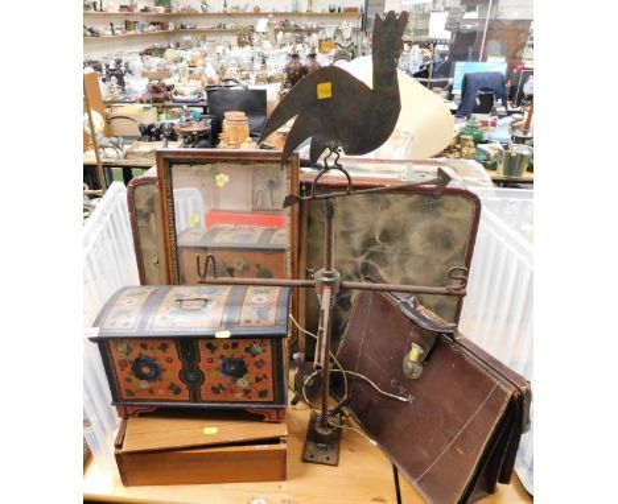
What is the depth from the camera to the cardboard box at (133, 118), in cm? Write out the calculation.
Opposite edges: (106, 120), (157, 120)
Physical size across the line of sight ~ 31.8 cm
Size in the image = 157 - 106 = 51 px
Focal length ~ 440 px
Distance from the camera = focal length * physical size / size in the image = 440 * 31.8 / 51 = 274.4 cm
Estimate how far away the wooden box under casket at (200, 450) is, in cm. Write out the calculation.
Opposite edges: (114, 452), (286, 446)
Physical size across the line of sight ~ 35.5 cm
Size in the image = sqrt((286 - 114)**2 + (452 - 446)**2) = 172 px
Distance from the camera = focal length * physical size / size in the image = 440 * 35.5 / 172 = 90.8 cm
